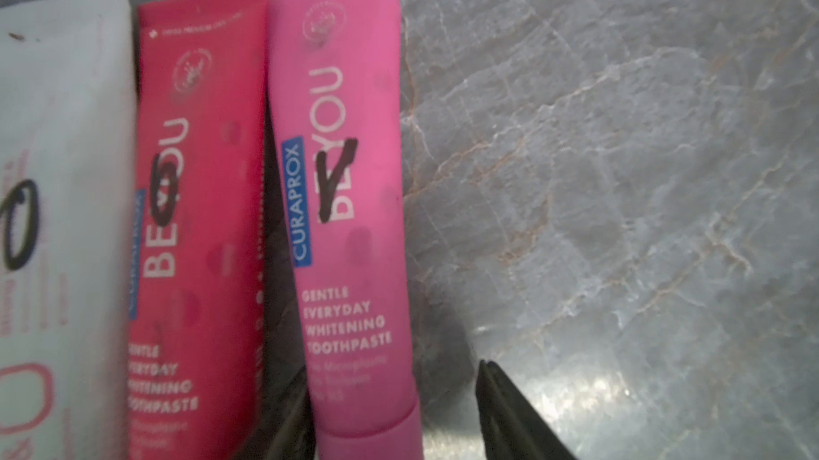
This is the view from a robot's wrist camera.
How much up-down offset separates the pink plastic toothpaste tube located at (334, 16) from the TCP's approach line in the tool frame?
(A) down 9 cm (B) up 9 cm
(B) up 9 cm

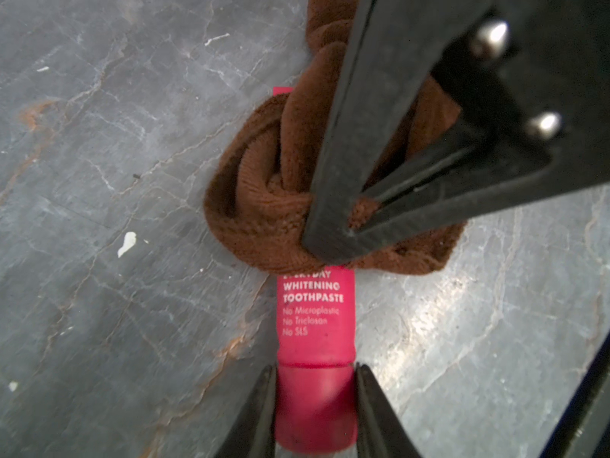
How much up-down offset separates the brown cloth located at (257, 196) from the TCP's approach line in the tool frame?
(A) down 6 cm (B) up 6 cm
(B) up 6 cm

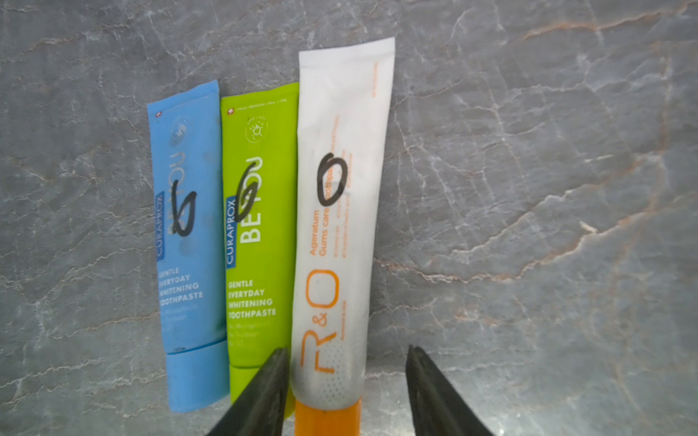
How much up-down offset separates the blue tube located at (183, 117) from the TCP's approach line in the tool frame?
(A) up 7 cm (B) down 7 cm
(A) up 7 cm

